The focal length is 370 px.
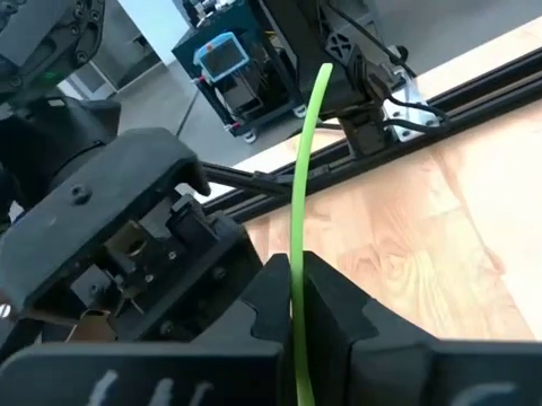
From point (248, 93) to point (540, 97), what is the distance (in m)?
2.389

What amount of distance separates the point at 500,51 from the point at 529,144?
7.95 inches

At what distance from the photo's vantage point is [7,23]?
145mm

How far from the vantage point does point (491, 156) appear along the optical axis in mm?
407

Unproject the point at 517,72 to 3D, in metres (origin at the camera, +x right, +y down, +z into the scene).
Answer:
(0.295, -0.156, 0.453)

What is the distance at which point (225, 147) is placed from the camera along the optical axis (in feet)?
9.181

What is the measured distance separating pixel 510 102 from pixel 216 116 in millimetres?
3100

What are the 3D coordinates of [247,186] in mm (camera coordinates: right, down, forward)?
(-34, -23, 524)

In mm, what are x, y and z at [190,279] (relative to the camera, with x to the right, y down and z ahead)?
(-27, 25, 119)

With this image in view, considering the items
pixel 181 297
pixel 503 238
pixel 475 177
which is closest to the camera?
pixel 181 297

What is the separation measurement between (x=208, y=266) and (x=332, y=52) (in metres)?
0.342

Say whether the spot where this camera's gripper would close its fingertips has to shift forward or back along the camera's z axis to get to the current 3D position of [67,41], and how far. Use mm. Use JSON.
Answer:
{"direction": "forward", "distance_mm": 54}

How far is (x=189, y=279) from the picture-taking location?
0.389 ft

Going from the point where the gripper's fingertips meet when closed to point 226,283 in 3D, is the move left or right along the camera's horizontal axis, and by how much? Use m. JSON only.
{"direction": "left", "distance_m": 0.020}

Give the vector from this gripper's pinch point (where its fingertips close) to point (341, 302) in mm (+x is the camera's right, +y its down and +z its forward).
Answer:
(9, 0, -37)

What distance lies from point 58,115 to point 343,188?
0.384 m

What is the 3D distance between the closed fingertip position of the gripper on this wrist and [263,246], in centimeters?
39.7

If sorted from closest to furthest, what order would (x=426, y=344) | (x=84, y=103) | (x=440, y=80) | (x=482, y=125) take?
(x=426, y=344) < (x=84, y=103) < (x=482, y=125) < (x=440, y=80)

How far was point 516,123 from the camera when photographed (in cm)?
42.3

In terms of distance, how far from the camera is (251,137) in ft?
8.922

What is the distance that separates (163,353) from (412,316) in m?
0.334

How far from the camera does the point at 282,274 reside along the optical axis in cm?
8.8

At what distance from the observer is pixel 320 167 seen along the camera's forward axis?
20.42 inches

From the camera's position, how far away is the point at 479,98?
46.5 cm

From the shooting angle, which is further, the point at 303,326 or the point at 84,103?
the point at 84,103

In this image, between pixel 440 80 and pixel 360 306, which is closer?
pixel 360 306

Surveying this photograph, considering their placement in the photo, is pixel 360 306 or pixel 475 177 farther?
pixel 475 177
